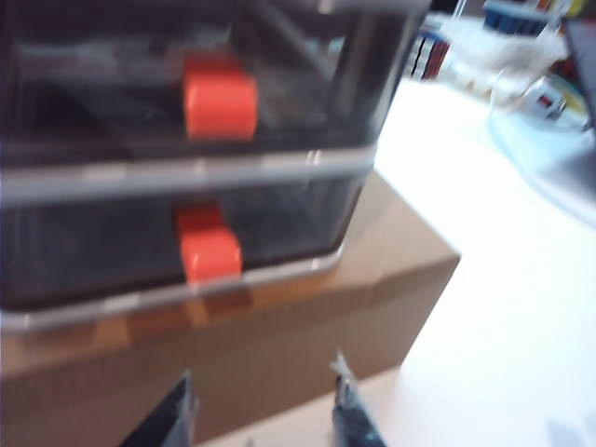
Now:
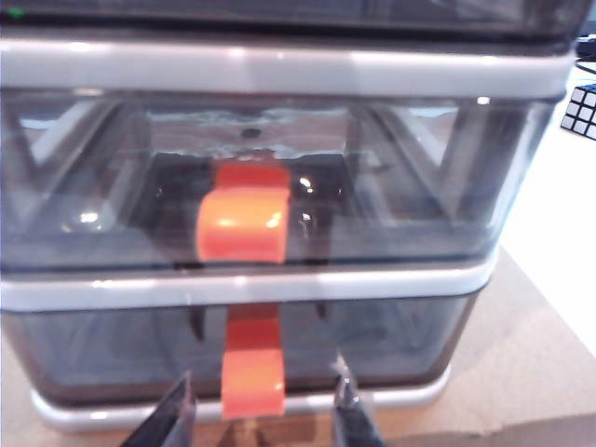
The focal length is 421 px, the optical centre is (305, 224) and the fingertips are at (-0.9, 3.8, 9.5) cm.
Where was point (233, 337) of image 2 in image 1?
[186, 224]
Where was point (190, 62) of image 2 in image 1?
out of view
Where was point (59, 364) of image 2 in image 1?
[16, 268]
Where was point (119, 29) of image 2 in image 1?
out of view
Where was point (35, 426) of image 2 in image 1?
out of view
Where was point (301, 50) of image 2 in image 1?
out of view
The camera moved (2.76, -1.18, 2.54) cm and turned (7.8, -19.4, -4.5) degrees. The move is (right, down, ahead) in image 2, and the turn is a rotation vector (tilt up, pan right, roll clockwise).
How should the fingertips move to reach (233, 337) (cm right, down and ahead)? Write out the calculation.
In image 1: (186, 224)
Lens distortion: small
Corrected for the turn = (186, 224) rotated by (-7.8, 19.4, 4.5) degrees = (329, 278)
Shift in x = 329 - 233 = 96 px
Pixels from centre = 329 - 305 = 24 px
Depth = (focal length × move right - pixels from centre × move ahead) / shift = (421 × 2.76 - 24 × 2.54) / 96 = (1161.96 - 60.96) / 96 = 1101 / 96 = 11.5 cm
Right of the camera = (x - centre x) × depth / focal length = (233 - 305) × 11.5 / 421 = -2.0 cm
Down from the camera = (y - centre y) × depth / focal length = (337 - 224) × 11.5 / 421 = 3.1 cm
From the fingertips = (right, down, depth) - fingertips = (-2.0, 3.1, 11.5) - (-0.9, 3.8, 9.5) = (-1.1, -0.7, 2.0) cm
Between the fingers? no
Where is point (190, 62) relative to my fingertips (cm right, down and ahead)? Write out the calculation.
In image 1: out of view, so can't triangulate
Depth by eye ≈ 7.8 cm
Right of the camera = (x - centre x) × depth / focal length = (190 - 305) × 7.8 / 421 = -2.1 cm
Down from the camera = (y - centre y) × depth / focal length = (62 - 224) × 7.8 / 421 = -3.0 cm
From the fingertips = (right, down, depth) - fingertips = (-2.1, -3.0, 7.8) - (-0.9, 3.8, 9.5) = (-1.2, -6.8, -1.7) cm
Between the fingers? no
